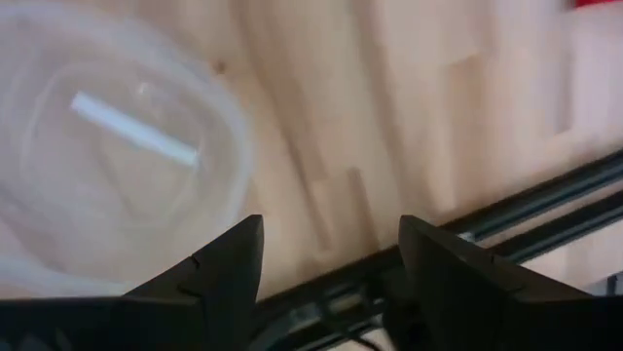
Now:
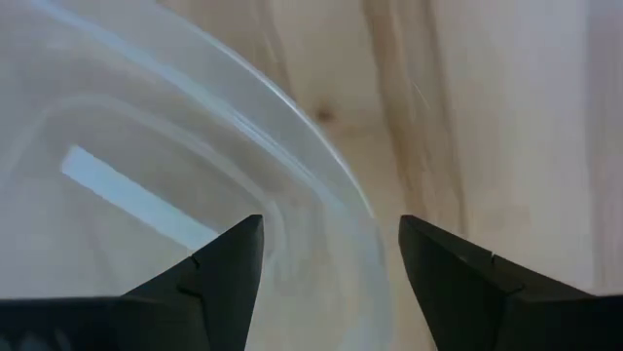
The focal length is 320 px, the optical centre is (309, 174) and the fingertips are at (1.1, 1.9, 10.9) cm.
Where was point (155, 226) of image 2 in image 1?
[143, 145]
